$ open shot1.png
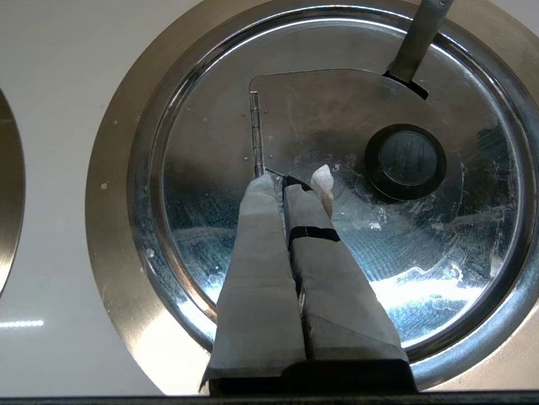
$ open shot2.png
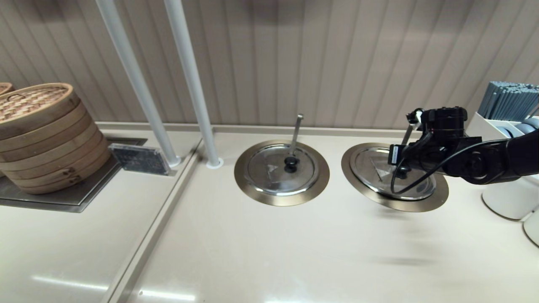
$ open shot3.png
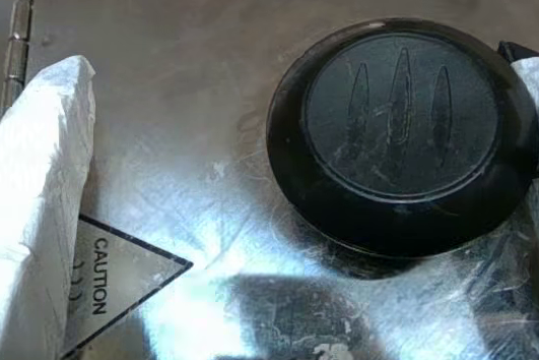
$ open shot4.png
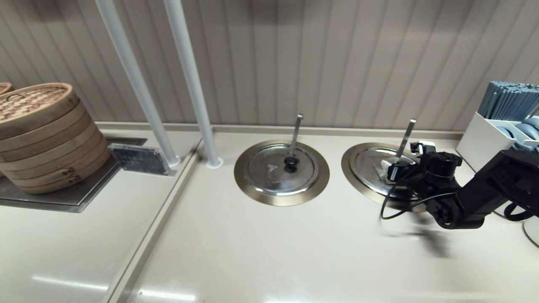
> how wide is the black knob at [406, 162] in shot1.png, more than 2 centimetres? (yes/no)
yes
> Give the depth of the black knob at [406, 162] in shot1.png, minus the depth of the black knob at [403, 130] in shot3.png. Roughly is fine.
9 centimetres
